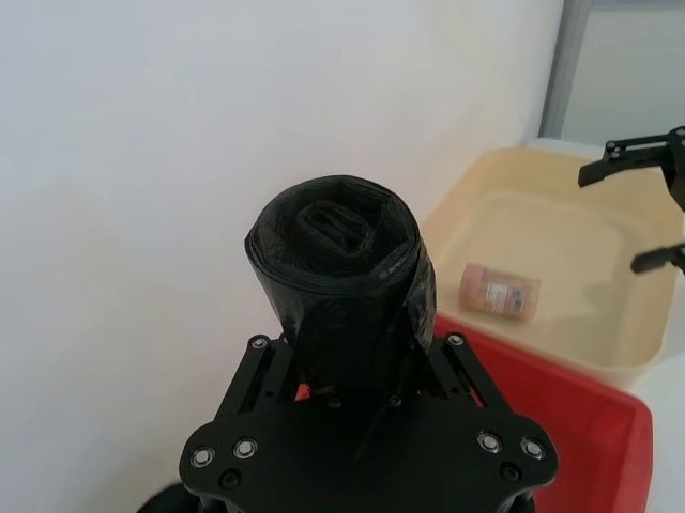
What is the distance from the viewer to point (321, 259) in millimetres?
118

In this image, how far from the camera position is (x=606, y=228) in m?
0.59

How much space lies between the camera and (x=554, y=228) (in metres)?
0.61

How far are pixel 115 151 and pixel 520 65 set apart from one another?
0.65 meters

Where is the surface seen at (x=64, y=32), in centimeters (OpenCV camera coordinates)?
(-10.2, -8.3, 15.4)

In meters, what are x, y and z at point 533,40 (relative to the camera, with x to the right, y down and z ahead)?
(0.307, -0.348, 0.666)

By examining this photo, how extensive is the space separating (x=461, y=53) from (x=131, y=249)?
41.4 centimetres

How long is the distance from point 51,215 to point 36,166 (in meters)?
0.02

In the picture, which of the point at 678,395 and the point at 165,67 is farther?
the point at 678,395

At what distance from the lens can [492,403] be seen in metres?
0.12

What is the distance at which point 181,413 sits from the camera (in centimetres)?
24.7

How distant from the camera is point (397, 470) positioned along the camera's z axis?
0.316 feet

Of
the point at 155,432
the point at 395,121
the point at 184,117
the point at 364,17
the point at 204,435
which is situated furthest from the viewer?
the point at 395,121

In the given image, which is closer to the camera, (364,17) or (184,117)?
(184,117)

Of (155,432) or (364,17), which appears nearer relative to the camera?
(155,432)

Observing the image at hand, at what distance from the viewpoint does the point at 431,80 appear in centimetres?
42.0

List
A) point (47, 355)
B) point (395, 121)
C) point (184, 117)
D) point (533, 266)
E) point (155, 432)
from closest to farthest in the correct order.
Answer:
point (47, 355)
point (184, 117)
point (155, 432)
point (395, 121)
point (533, 266)

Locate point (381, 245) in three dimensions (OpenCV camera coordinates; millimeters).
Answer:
(11, -3, 118)

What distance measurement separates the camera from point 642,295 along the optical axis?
0.48 meters

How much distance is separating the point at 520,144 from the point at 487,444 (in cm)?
78.5

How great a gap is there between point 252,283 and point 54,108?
146 millimetres

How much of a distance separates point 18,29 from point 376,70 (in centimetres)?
24.4

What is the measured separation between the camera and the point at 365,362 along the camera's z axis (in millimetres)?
122
